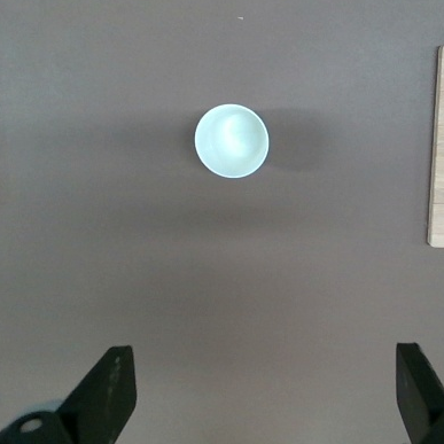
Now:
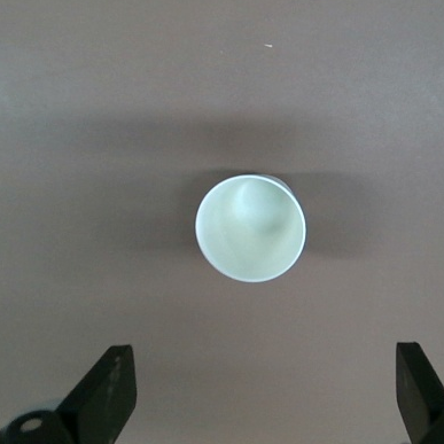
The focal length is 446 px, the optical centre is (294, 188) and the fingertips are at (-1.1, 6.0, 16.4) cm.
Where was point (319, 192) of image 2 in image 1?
[282, 122]
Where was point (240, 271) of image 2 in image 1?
[224, 171]
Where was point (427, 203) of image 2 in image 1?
[360, 127]
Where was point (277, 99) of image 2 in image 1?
[248, 56]
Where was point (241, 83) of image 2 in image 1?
[222, 46]
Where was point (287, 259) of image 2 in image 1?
[256, 162]
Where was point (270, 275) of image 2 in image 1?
[244, 172]
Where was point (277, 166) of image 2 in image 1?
[252, 105]
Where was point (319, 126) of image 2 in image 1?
[280, 75]
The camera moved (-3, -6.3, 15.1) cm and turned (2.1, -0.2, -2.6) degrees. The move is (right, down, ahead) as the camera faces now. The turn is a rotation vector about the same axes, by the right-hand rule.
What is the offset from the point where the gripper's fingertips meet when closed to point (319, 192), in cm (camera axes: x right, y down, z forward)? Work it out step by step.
Same point in image 1: (282, 122)
Lens distortion: small
Without the rotation = (282, 122) rotated by (-2.1, 0.2, 2.6) degrees = (286, 138)
Parallax in y = 138 - 192 = -54 px
Pixels from centre = 138 - 188 = -50 px
Depth = (focal length × move down - pixels from centre × move ahead) / parallax = (446 × (-6.3) - (-50) × 15.1) / (-54) = (-2809.8 - (-755)) / (-54) = -2054.8 / (-54) = 38.1 cm
Right of the camera = (x - centre x) × depth / focal length = (319 - 294) × 38.1 / 446 = 2.1 cm
Down from the camera = (y - centre y) × depth / focal length = (192 - 188) × 38.1 / 446 = 0.3 cm
From the fingertips = (right, down, depth) - fingertips = (2.1, 0.3, 38.1) - (-1.1, 6.0, 16.4) = (3.2, -5.7, 21.7) cm
Would the fingertips close on that exact spot? no
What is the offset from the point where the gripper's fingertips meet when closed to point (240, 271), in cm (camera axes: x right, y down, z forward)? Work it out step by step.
Same point in image 1: (224, 171)
Lens distortion: small
Without the rotation = (224, 171) rotated by (-2.1, 0.2, 2.6) degrees = (226, 184)
Parallax in y = 184 - 271 = -87 px
Pixels from centre = 184 - 188 = -4 px
Depth = (focal length × move down - pixels from centre × move ahead) / parallax = (446 × (-6.3) - (-4) × 15.1) / (-87) = (-2809.8 - (-60.4)) / (-87) = -2749.4 / (-87) = 31.6 cm
Right of the camera = (x - centre x) × depth / focal length = (240 - 294) × 31.6 / 446 = -3.8 cm
Down from the camera = (y - centre y) × depth / focal length = (271 - 188) × 31.6 / 446 = 5.9 cm
From the fingertips = (right, down, depth) - fingertips = (-3.8, 5.9, 31.6) - (-1.1, 6.0, 16.4) = (-2.7, -0.1, 15.2) cm
Would the fingertips close on that exact spot? no
